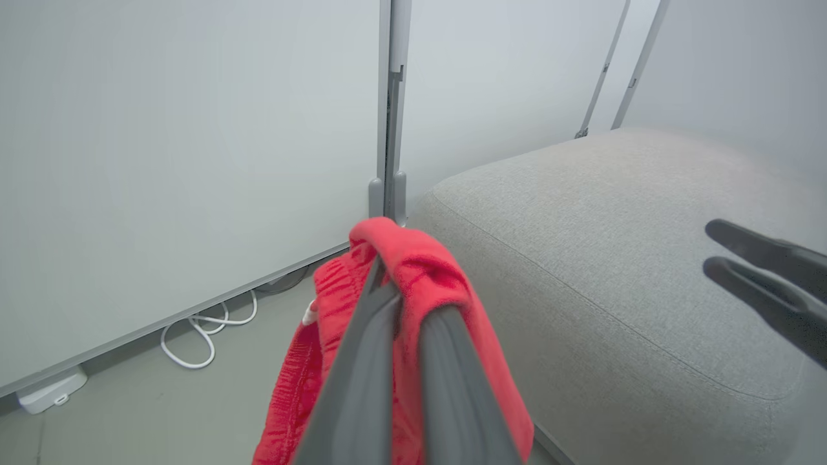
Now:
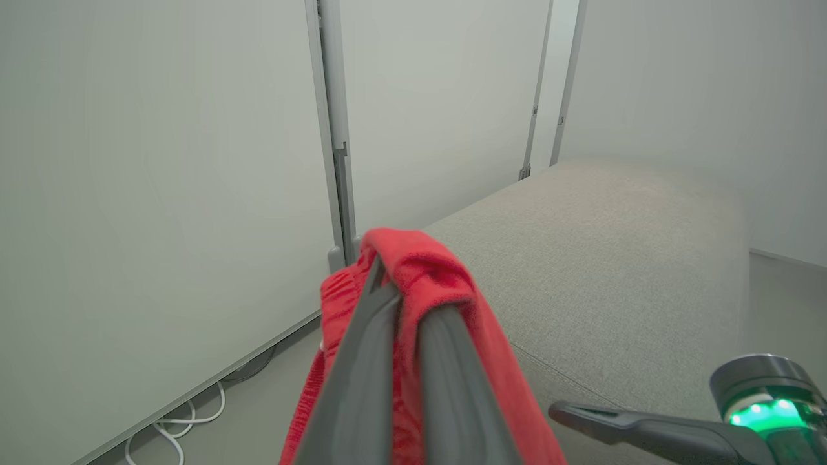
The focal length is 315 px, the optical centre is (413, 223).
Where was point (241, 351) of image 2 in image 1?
[277, 264]
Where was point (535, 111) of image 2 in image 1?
[605, 69]
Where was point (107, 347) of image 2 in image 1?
[153, 236]
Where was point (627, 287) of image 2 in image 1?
[700, 248]
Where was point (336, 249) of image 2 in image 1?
[377, 181]
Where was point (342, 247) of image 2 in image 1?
[384, 179]
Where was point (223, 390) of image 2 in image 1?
[256, 299]
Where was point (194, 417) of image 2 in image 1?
[227, 318]
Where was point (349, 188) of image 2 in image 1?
[399, 117]
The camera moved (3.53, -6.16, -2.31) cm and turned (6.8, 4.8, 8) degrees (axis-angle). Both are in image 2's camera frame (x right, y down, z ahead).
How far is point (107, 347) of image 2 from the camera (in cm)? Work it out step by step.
Same point in image 1: (153, 236)
Lens distortion: too large to triangulate
Depth ≈ 49.0 cm
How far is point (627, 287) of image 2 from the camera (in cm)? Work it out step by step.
Same point in image 1: (700, 248)
Lens distortion: too large to triangulate
Depth ≈ 45.0 cm
